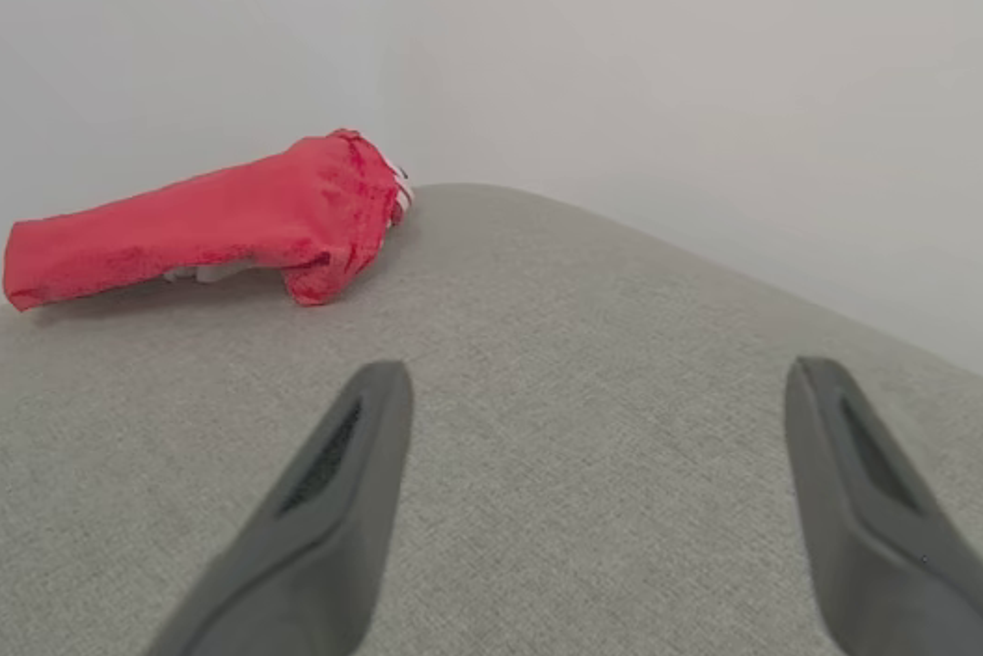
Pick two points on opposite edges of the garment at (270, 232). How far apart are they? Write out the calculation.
Real span ≈ 20.2 cm
Opposite edges: (17, 307), (408, 192)
Span in the image = sqrt((408 - 17)^2 + (307 - 192)^2) = 408 px
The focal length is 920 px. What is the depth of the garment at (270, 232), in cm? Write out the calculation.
Depth = focal length * real span / span in the image = 920 * 20.2 / 408 = 45.5 cm
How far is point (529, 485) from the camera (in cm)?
33.3
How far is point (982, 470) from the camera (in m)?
0.348
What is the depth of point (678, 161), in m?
0.722
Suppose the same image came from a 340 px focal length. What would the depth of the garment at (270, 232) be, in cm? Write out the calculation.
Depth = focal length * real span / span in the image = 340 * 20.2 / 408 = 16.8 cm
